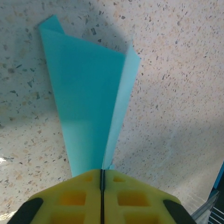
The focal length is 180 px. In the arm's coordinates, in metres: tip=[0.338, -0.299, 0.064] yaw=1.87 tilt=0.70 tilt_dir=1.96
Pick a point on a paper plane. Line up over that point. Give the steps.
Paper plane: at (87, 93)
Where the gripper would land: (56, 137)
Error right in the image ≈ 0.025 m
Error up in the image ≈ 0.029 m
Image right, in the arm's axes = (cos(yaw), sin(yaw)) = (cos(1.87), sin(1.87)) = (-0.295, 0.956)
Image up, in the arm's axes = (-sin(yaw), cos(yaw)) = (-0.956, -0.295)
Move = error right × image right + error up × image up = 0.025 × (-0.295, 0.956) + 0.029 × (-0.956, -0.295) = (-0.035, 0.015) m
Goal = tip + move = (0.338, -0.299) + (-0.035, 0.015) = (0.303, -0.284) m
Length of the move = √((-0.035)² + 0.015²) = 0.038 m
Lined up already (within 0.02 m)? 0.038 ≥ 0.02, so no
